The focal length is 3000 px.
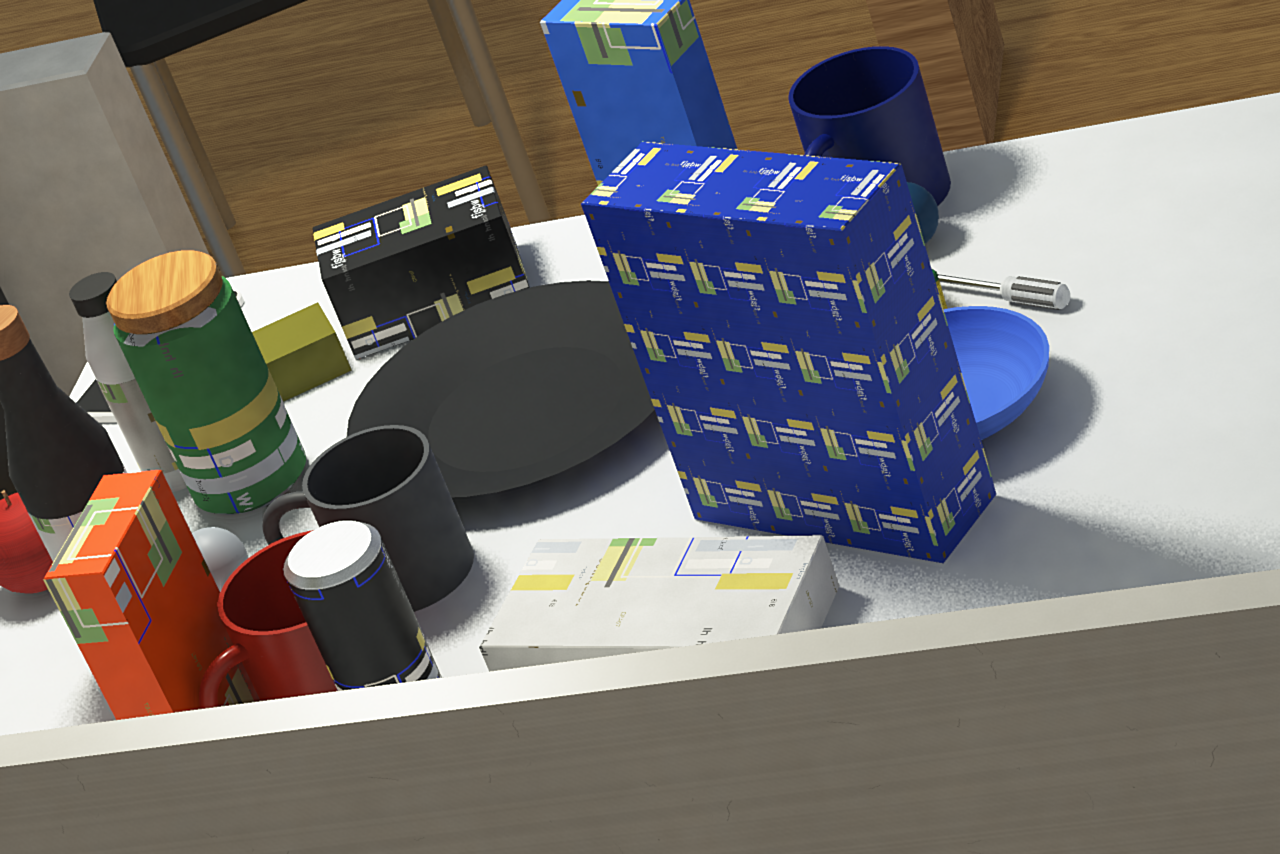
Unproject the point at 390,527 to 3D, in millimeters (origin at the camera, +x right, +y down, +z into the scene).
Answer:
(-140, 56, 1678)

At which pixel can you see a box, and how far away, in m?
(794, 345), 1.559 m

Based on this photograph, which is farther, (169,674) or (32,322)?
(32,322)

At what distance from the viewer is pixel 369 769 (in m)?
1.180

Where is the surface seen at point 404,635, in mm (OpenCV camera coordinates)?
(-122, 108, 1557)

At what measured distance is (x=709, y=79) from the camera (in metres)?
1.900

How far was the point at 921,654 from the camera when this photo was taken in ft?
3.612

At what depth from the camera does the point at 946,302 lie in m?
1.806

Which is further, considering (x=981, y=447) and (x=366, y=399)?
(x=366, y=399)

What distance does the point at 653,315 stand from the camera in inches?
63.33

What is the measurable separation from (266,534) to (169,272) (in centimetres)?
18.1

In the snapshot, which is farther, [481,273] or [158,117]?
[158,117]

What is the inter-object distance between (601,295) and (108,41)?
1666mm

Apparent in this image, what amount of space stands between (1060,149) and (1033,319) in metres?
0.188

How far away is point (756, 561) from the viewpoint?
159.2 cm

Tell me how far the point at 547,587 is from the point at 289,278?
1.707ft

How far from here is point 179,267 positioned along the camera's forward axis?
1.797m

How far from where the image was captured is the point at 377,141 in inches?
164.48
